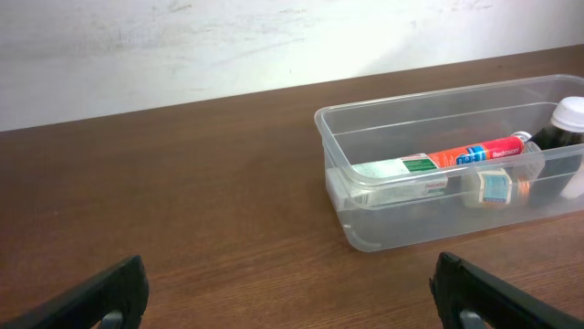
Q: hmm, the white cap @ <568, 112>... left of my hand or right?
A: right
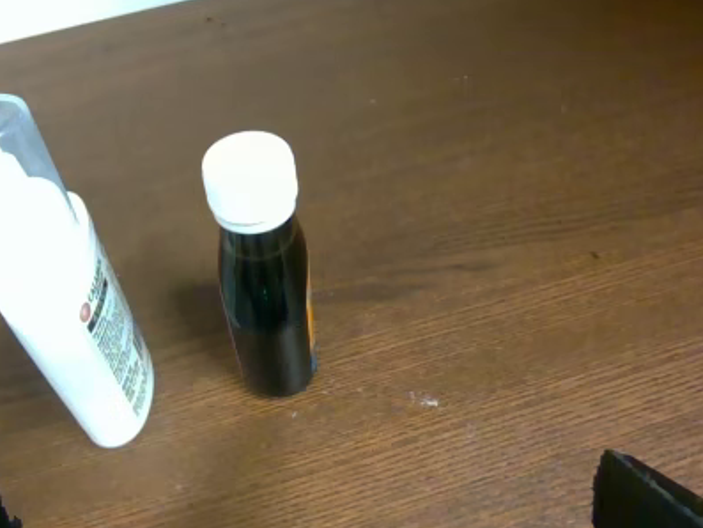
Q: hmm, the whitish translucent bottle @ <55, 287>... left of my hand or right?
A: left
